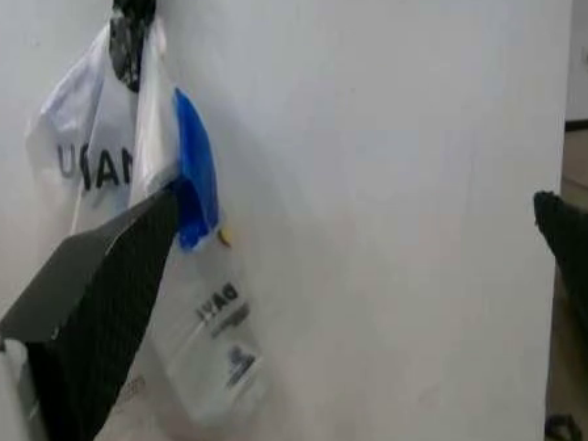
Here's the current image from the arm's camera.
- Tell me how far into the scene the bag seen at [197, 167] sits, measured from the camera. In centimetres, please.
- It's roughly 44.2 centimetres from the lens.
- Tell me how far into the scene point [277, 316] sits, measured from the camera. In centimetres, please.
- It's roughly 57.4 centimetres from the lens.
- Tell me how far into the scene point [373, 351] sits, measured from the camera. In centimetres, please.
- It's roughly 58.9 centimetres from the lens.
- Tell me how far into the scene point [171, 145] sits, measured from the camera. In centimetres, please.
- It's roughly 43.4 centimetres from the lens.
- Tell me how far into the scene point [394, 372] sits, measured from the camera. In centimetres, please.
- It's roughly 59.7 centimetres from the lens.
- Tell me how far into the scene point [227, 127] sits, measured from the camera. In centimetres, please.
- It's roughly 51.8 centimetres from the lens.
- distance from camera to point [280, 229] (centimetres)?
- About 54.7 centimetres from the camera.
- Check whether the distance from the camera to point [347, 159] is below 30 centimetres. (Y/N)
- N.
